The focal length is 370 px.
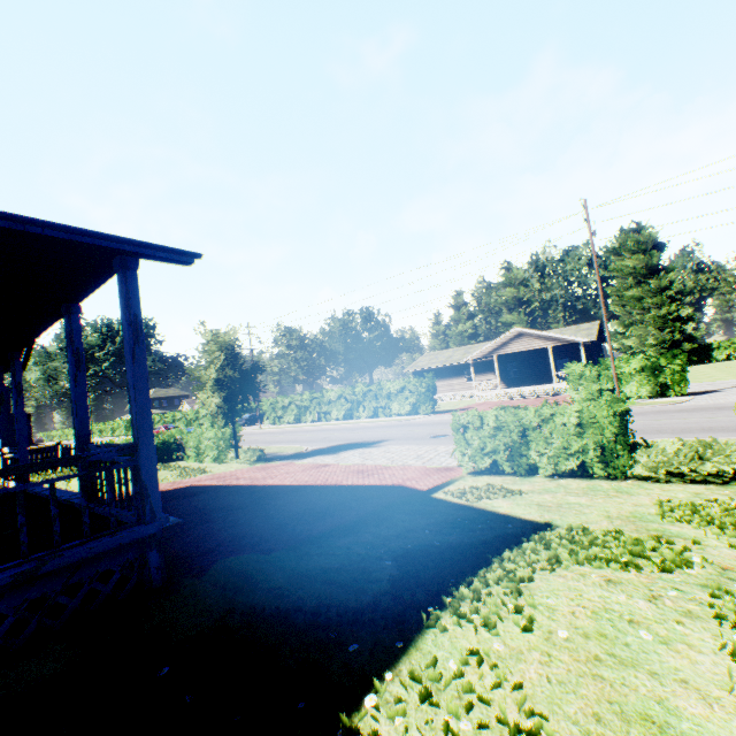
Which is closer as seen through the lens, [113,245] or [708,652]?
[708,652]

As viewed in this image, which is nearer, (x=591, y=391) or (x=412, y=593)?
(x=412, y=593)

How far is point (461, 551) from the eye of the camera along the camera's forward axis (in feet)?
15.8

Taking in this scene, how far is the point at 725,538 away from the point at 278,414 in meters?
40.1

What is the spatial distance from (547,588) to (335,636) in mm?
2074

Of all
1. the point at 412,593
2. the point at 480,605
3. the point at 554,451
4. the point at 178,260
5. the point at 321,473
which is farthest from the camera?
the point at 321,473

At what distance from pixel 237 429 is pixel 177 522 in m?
12.0

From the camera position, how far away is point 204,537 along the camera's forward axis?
21.1ft

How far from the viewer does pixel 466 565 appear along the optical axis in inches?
165

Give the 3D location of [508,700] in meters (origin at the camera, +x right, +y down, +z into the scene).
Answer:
(0.89, 2.12, 2.34)

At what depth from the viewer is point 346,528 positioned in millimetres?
6988

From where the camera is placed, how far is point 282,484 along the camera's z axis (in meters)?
11.2

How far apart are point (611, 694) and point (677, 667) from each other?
1.77ft

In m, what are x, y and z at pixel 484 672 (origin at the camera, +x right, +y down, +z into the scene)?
(0.82, 2.14, 2.59)

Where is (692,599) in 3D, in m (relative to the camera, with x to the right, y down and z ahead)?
(2.73, 1.94, 3.09)

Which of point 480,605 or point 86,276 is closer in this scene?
point 480,605

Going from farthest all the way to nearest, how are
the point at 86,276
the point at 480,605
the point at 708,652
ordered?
the point at 86,276, the point at 480,605, the point at 708,652

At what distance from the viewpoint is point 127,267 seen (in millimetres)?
4766

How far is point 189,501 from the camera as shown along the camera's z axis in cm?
968

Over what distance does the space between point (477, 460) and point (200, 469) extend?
12.3 metres

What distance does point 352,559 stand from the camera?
507 cm

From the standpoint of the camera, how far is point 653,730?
6.68 feet

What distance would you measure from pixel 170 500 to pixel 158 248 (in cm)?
797
